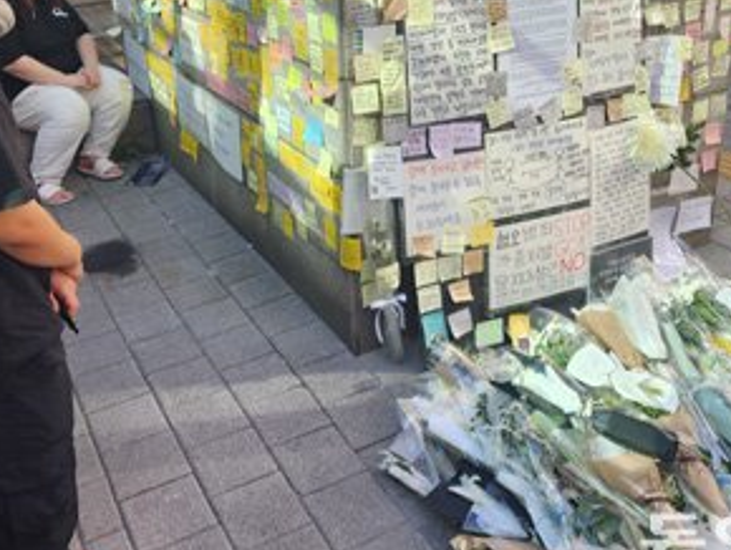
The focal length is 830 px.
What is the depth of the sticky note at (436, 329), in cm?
340.0
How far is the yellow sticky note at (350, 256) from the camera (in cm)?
330.9
